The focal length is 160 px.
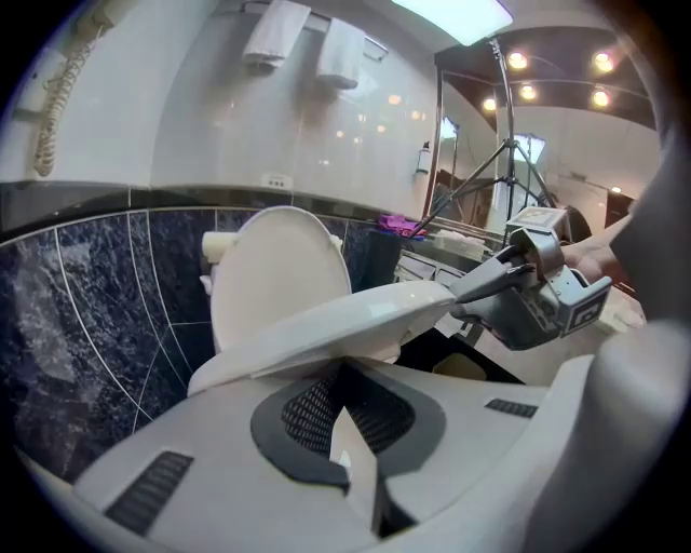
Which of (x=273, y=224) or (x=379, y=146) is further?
(x=379, y=146)

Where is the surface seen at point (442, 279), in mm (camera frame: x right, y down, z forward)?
(294, 13, 439)

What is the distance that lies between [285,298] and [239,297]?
0.349ft

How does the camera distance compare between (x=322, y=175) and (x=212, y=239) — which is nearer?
(x=212, y=239)

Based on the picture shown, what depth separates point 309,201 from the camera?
1.730 feet

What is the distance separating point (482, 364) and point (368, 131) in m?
1.13

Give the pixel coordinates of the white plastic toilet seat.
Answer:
[355, 319]

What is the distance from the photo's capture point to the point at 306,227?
37.7 centimetres

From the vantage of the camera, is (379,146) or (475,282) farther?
(379,146)

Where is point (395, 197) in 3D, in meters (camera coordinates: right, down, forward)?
(0.248, -0.361, 0.698)

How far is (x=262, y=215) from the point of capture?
0.32m

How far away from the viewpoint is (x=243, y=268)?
1.050ft

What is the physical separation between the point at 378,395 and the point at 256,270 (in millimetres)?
344

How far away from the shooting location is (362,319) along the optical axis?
9.1cm

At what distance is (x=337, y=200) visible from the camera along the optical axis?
22.62 inches

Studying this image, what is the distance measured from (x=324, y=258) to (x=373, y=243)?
347 millimetres

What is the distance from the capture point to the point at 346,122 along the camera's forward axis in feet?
1.54

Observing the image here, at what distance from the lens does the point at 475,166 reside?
834 millimetres
